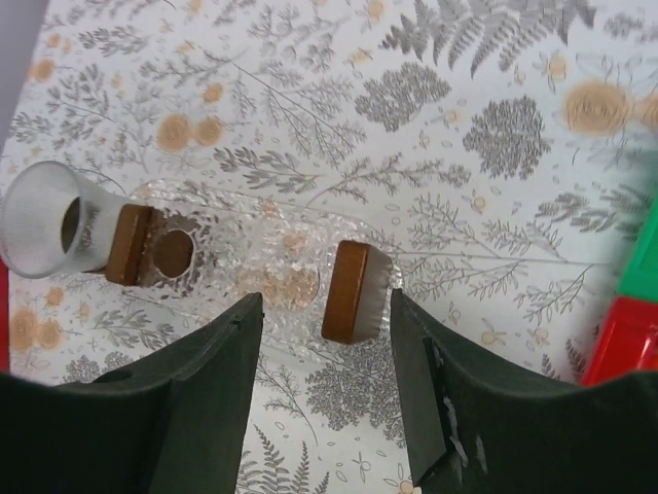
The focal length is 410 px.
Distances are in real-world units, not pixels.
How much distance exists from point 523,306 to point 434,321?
0.194 metres

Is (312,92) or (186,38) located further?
(186,38)

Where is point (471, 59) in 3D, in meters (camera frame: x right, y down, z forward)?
(0.110, -0.149, 0.311)

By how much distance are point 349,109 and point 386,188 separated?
7.8cm

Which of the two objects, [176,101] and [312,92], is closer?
[312,92]

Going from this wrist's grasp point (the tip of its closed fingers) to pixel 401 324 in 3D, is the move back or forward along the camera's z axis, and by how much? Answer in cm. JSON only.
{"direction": "back", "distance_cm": 2.2}

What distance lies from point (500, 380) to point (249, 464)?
30.4 centimetres

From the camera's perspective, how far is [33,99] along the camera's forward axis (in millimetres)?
472

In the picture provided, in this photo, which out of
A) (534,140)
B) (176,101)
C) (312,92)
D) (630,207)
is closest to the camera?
(630,207)

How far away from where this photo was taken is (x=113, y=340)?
38.3 centimetres

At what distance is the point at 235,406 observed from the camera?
109 mm

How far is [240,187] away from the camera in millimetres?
362

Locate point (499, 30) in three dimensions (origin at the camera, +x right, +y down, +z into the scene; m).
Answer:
(0.131, -0.170, 0.308)

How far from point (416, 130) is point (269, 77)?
0.486ft

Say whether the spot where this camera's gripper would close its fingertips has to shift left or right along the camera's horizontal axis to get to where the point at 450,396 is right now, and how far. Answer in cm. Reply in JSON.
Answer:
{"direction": "right", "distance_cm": 2.4}

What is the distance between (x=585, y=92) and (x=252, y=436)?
0.360 meters

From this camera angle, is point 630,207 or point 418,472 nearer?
point 418,472

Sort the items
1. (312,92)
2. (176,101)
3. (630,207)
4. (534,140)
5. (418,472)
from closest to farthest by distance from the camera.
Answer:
1. (418,472)
2. (630,207)
3. (534,140)
4. (312,92)
5. (176,101)

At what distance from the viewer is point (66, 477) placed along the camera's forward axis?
0.045m

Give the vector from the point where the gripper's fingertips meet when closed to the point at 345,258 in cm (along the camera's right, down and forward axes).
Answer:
(1.1, -1.5, 8.4)

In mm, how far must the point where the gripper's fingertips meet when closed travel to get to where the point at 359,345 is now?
169

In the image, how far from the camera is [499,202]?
11.43 inches

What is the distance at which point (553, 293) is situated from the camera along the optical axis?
27.1 centimetres

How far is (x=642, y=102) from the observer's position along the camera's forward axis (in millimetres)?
270

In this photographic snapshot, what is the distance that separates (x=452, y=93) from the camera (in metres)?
0.312

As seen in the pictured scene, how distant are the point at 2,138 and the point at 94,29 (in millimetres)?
178

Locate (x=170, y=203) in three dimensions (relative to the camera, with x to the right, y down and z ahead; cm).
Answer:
(-15.2, -4.6, 38.3)
